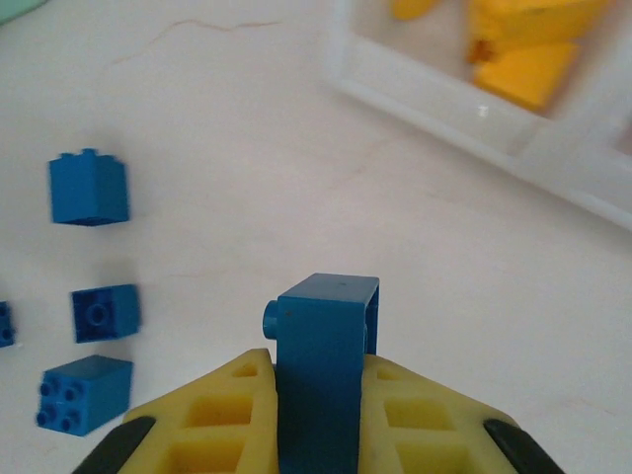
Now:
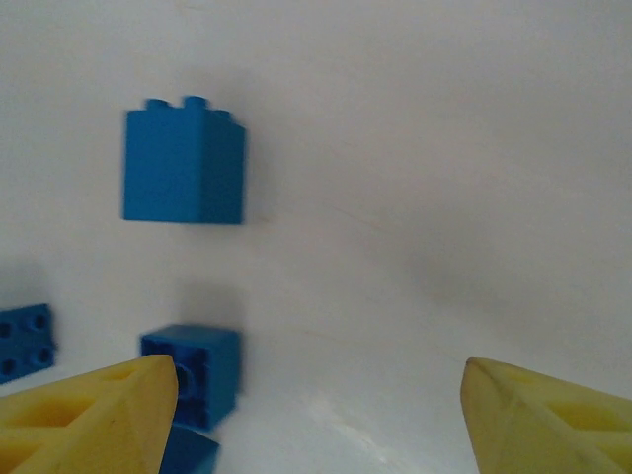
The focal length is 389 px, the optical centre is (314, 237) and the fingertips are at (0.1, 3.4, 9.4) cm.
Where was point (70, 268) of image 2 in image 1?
[21, 273]
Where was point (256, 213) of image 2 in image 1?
[137, 212]
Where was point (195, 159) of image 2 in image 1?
[90, 182]
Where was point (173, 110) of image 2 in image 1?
[76, 157]
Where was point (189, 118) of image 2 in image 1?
[85, 160]
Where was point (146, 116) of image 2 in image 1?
[60, 162]
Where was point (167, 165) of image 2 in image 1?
[75, 187]
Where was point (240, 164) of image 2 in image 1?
[124, 185]
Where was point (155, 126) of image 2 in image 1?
[66, 168]
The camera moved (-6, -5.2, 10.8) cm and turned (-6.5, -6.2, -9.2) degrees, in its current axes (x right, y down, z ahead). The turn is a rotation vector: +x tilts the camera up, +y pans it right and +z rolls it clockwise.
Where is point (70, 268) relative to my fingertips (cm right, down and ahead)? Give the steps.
In image 1: (21, 273)
Lens distortion: small
With the camera's turn undone = (21, 273) rotated by (6.5, 6.2, 9.2) degrees = (83, 187)
Parallax in y = 187 - 268 = -81 px
Pixels from centre = 187 - 237 = -50 px
Depth = (focal length * move down - pixels from centre * move ahead) / parallax = (389 * (-5.2) - (-50) * 10.8) / (-81) = (-2022.8 - (-540)) / (-81) = -1482.8 / (-81) = 18.3 cm
Right of the camera = (x - centre x) * depth / focal length = (70 - 314) * 18.3 / 389 = -11.5 cm
Down from the camera = (y - centre y) * depth / focal length = (268 - 237) * 18.3 / 389 = 1.5 cm
Offset = (right, down, depth) - fingertips = (-11.5, 1.5, 18.3) - (0.1, 3.4, 9.4) = (-11.6, -1.9, 8.9) cm
Between the fingers? no
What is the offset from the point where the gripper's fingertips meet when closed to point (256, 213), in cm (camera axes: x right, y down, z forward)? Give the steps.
In image 1: (137, 212)
Lens distortion: small
With the camera's turn undone = (137, 212) rotated by (6.5, 6.2, 9.2) degrees = (192, 145)
Parallax in y = 145 - 213 = -68 px
Pixels from centre = 145 - 237 = -92 px
Depth = (focal length * move down - pixels from centre * move ahead) / parallax = (389 * (-5.2) - (-92) * 10.8) / (-68) = (-2022.8 - (-993.6)) / (-68) = -1029.2 / (-68) = 15.1 cm
Right of the camera = (x - centre x) * depth / focal length = (256 - 314) * 15.1 / 389 = -2.3 cm
Down from the camera = (y - centre y) * depth / focal length = (213 - 237) * 15.1 / 389 = -0.9 cm
Offset = (right, down, depth) - fingertips = (-2.3, -0.9, 15.1) - (0.1, 3.4, 9.4) = (-2.4, -4.3, 5.7) cm
Between the fingers? no
